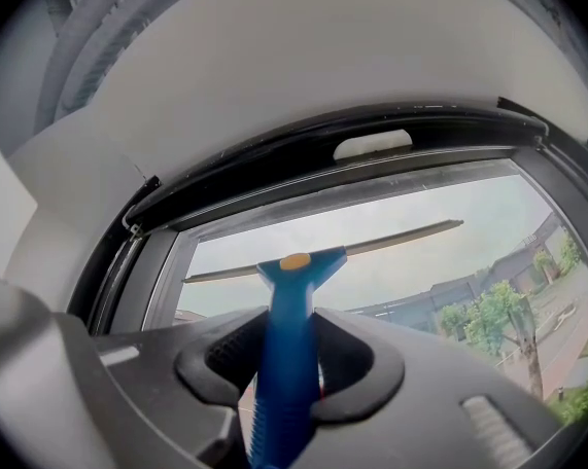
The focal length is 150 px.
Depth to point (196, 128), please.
0.224 metres
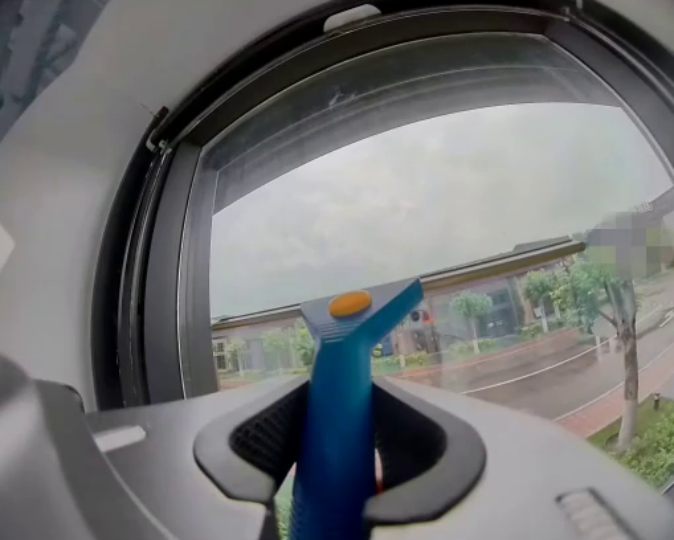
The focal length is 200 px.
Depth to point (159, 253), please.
0.249 metres
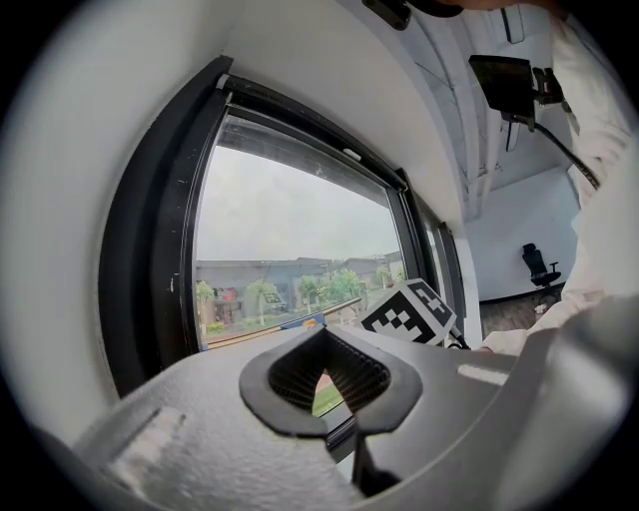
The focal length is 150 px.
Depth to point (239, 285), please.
0.257 metres
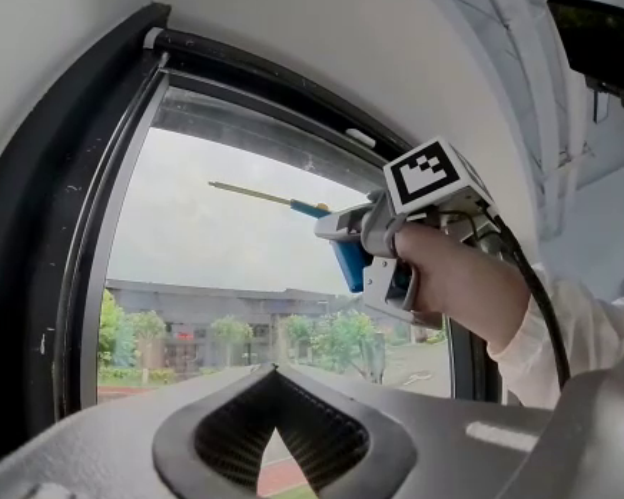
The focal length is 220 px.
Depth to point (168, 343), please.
0.209 metres
